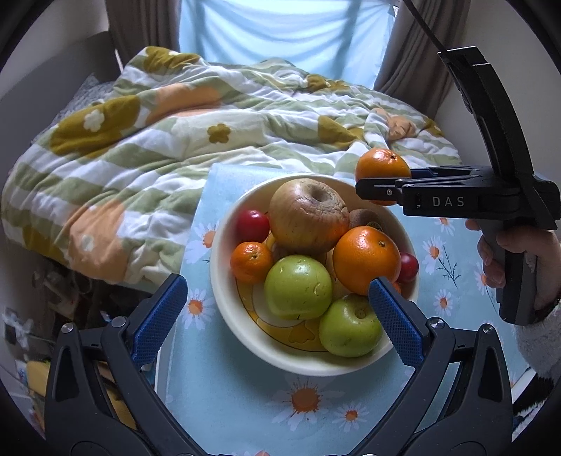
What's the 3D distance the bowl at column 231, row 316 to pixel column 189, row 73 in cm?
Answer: 79.5
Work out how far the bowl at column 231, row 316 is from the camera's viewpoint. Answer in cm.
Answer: 14.4
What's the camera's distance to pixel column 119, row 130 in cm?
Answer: 50.2
